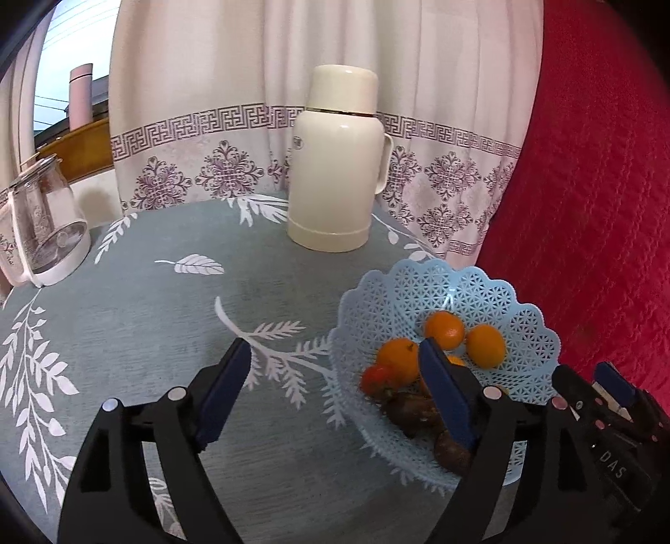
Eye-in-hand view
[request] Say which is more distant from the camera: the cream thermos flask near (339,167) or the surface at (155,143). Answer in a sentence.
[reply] In this photo, of the cream thermos flask near (339,167) and the surface at (155,143), the more distant one is the surface at (155,143).
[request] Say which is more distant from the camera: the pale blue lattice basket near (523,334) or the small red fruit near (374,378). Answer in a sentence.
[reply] In this photo, of the pale blue lattice basket near (523,334) and the small red fruit near (374,378), the more distant one is the pale blue lattice basket.
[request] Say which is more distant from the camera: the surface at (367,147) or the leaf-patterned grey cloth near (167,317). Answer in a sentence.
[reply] In this photo, of the surface at (367,147) and the leaf-patterned grey cloth near (167,317), the more distant one is the surface at (367,147).
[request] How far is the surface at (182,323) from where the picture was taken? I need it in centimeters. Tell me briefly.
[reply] The surface at (182,323) sits 22.2 centimeters from the camera.
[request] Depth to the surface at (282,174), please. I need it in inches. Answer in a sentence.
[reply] Measured from the camera, the surface at (282,174) is 20.7 inches away.
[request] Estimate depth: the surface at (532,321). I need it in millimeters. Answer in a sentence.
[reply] From the viewpoint of this photo, the surface at (532,321) is 198 millimeters away.
